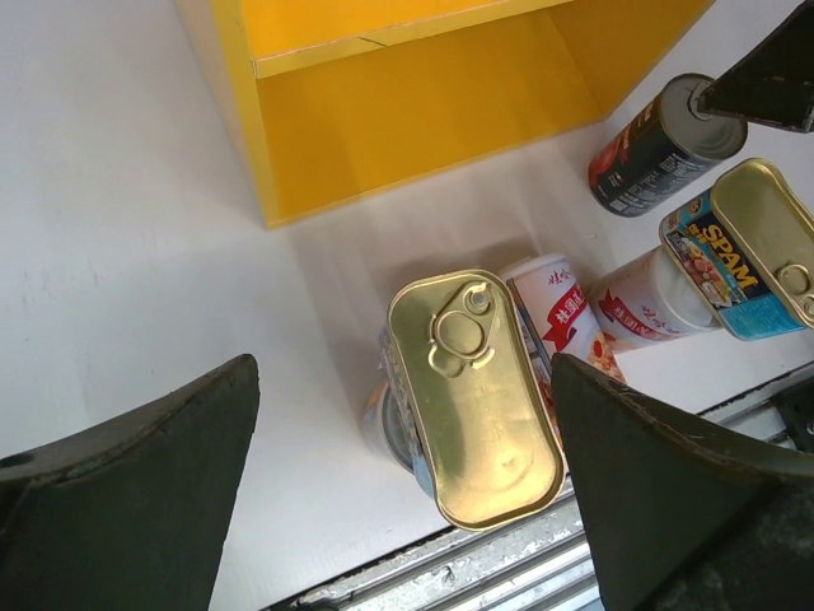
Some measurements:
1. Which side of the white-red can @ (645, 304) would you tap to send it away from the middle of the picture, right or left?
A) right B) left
B
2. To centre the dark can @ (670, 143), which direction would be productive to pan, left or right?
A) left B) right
B
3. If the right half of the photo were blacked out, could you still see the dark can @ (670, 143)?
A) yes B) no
B
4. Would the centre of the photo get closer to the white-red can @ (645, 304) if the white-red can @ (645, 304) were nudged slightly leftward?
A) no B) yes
B
